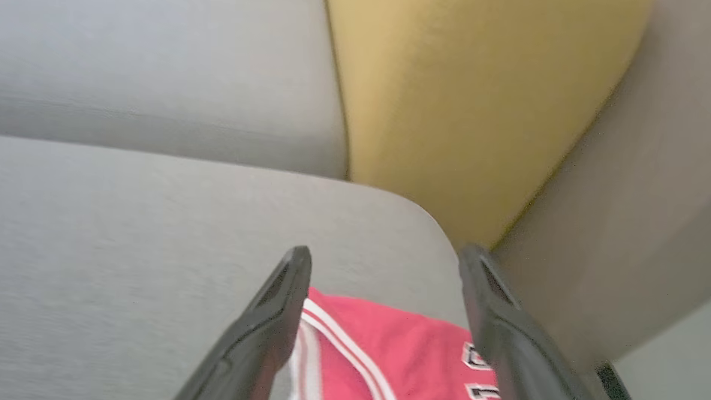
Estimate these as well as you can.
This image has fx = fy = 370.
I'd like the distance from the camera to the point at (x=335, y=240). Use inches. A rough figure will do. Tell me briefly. Around 15 inches.
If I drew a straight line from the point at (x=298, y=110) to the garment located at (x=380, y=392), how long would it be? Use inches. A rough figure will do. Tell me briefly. Just about 18 inches.
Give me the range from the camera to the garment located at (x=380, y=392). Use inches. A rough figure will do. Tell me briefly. 9 inches.
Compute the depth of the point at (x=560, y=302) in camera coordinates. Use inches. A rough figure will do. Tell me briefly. Roughly 21 inches from the viewpoint.
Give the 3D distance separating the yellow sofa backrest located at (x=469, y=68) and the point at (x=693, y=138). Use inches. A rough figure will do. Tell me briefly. Straight line: 10 inches.
